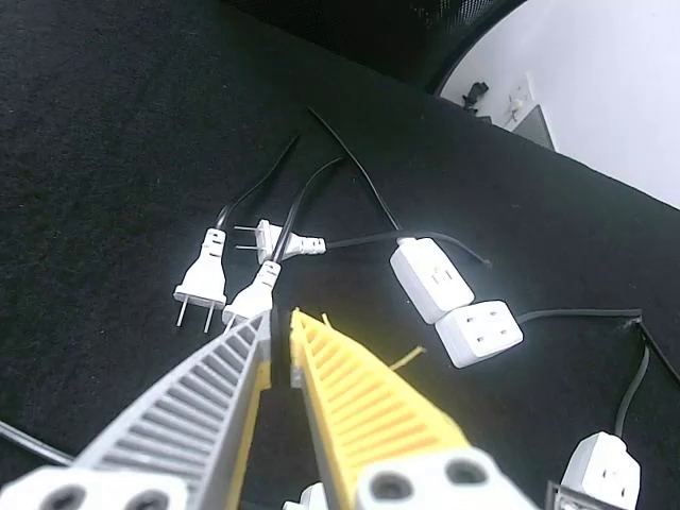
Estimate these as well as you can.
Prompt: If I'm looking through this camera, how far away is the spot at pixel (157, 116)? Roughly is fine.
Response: 30 centimeters

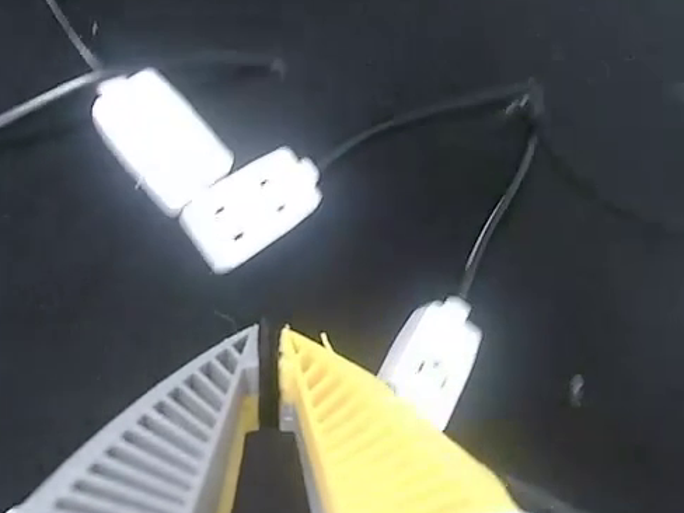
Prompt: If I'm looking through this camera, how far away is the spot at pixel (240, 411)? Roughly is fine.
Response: 11 centimeters

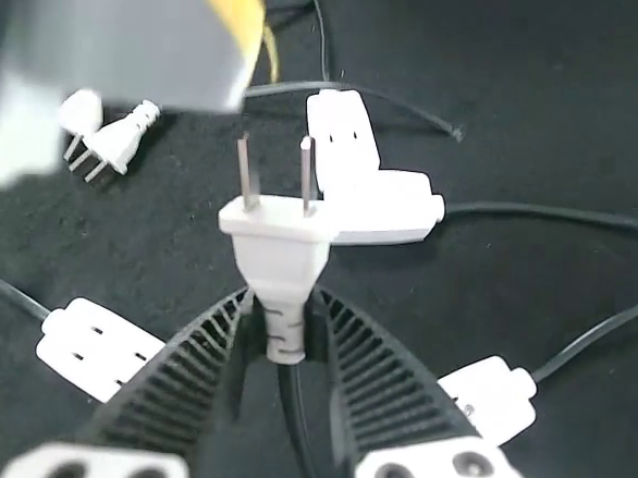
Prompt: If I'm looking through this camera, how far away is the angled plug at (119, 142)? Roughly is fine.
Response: 25 centimeters

